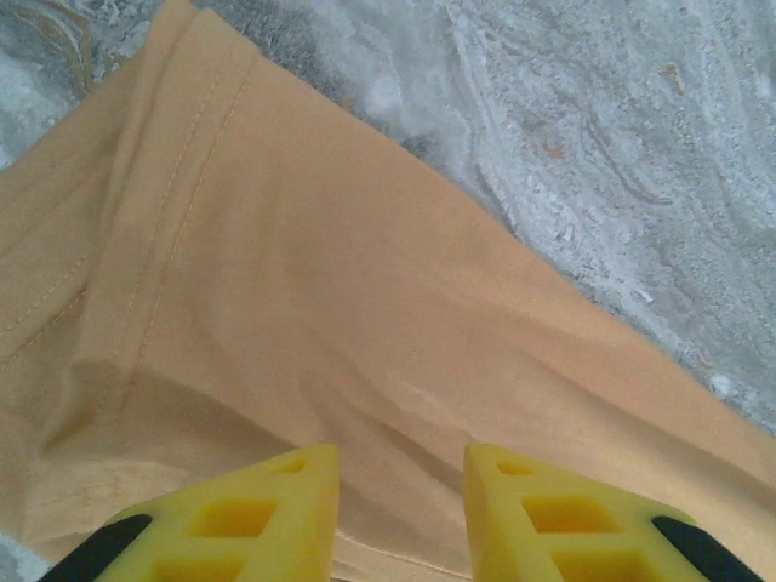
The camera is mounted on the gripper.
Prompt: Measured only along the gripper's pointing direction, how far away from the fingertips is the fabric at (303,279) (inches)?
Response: 2.6 in.

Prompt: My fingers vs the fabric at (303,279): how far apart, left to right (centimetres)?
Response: 3.0 cm left.

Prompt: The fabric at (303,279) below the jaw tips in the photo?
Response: No.

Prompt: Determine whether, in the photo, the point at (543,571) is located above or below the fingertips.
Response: Below.

